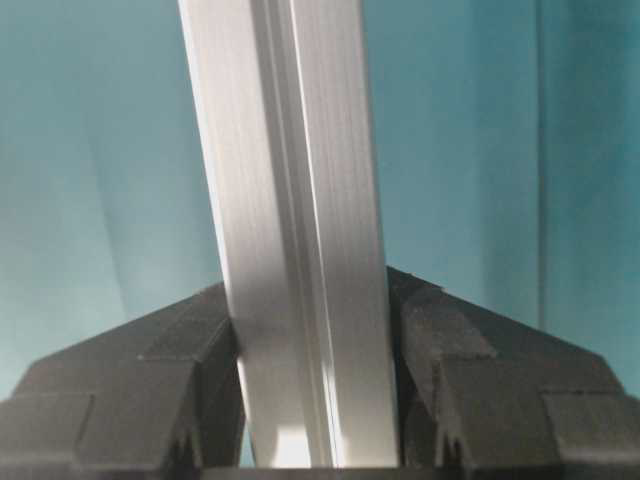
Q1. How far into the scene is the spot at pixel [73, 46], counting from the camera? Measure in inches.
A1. ~17.5 inches.

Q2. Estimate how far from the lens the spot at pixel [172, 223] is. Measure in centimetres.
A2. ~48.9 centimetres.

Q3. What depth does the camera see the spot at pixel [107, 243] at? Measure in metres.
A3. ~0.491 metres.

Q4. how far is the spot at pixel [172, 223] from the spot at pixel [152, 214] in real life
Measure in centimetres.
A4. ~1.6 centimetres.

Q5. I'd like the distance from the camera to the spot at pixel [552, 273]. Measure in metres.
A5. ~0.498 metres.

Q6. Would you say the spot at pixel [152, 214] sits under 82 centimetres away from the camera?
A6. Yes.

